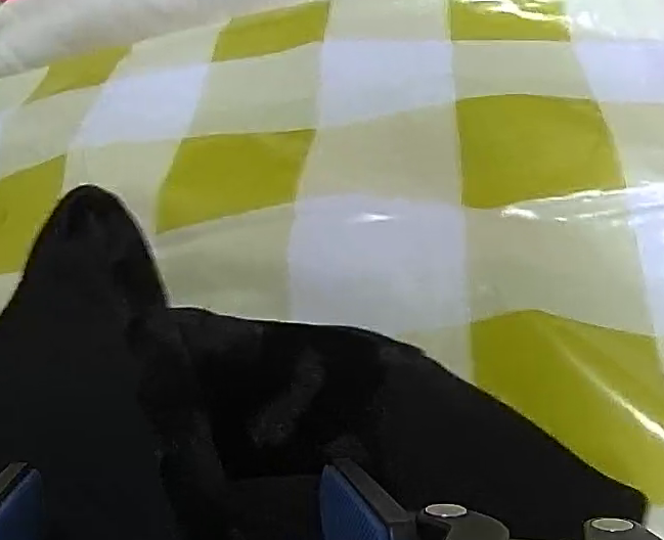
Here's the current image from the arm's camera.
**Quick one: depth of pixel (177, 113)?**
Around 32.1 centimeters

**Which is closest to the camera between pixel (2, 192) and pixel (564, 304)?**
Pixel (564, 304)

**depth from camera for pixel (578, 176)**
Around 24.2 centimeters

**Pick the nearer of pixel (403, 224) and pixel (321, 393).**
Pixel (321, 393)

